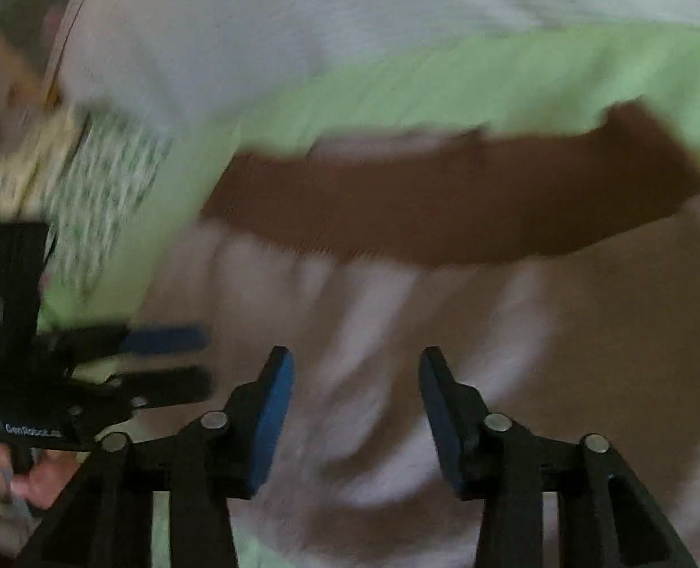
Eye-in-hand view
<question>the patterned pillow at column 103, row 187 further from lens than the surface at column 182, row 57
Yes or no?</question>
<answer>Yes</answer>
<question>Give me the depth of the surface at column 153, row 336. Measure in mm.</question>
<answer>163 millimetres</answer>
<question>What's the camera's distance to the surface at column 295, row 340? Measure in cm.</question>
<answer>23.3 centimetres</answer>
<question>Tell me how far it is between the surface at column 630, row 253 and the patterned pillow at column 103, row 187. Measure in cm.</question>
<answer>70.3 centimetres</answer>
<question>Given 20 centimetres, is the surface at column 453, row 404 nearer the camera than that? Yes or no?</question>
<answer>Yes</answer>
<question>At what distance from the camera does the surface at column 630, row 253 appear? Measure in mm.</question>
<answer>136 millimetres</answer>
